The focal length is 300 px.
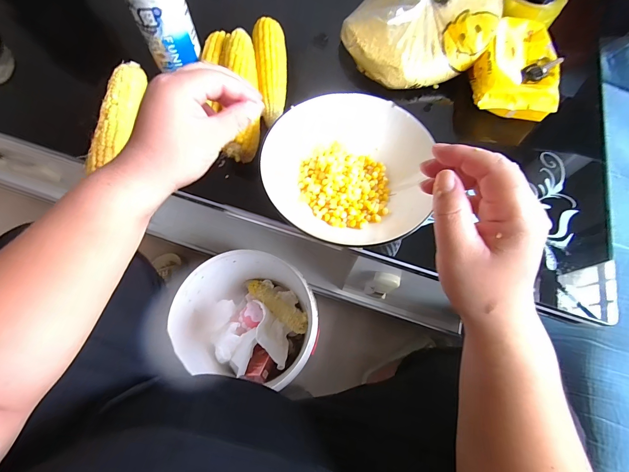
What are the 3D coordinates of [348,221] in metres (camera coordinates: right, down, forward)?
(0.038, -0.016, 0.334)

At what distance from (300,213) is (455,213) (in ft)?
0.582

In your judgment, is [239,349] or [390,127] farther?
[239,349]

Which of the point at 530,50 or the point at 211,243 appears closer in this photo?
the point at 530,50

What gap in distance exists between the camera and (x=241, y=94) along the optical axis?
239 mm

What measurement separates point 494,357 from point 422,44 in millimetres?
427

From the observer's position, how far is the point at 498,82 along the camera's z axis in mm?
410

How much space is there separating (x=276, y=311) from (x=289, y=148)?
16.67 inches

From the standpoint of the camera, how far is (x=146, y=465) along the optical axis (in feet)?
0.612

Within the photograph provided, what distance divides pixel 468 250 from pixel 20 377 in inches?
12.34

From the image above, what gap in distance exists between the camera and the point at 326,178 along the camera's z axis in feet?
1.153

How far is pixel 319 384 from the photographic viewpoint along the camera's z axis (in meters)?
0.780

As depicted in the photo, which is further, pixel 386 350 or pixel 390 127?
pixel 386 350

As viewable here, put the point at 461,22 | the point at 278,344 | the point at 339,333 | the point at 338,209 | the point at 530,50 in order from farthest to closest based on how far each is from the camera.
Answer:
the point at 339,333
the point at 278,344
the point at 530,50
the point at 461,22
the point at 338,209

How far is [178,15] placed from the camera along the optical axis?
14.87 inches

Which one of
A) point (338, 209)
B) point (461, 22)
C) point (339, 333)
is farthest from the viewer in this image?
point (339, 333)

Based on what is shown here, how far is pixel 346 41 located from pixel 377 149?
215 mm

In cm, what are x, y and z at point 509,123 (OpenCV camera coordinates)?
(29.7, -17.1, 45.5)

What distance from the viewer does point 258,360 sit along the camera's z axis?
0.636m

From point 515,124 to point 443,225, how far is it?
1.273 feet

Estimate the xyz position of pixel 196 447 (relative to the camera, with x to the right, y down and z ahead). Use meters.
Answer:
(-0.086, 0.155, 0.219)

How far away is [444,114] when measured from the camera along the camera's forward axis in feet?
1.640

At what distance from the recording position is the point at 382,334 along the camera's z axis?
31.86 inches
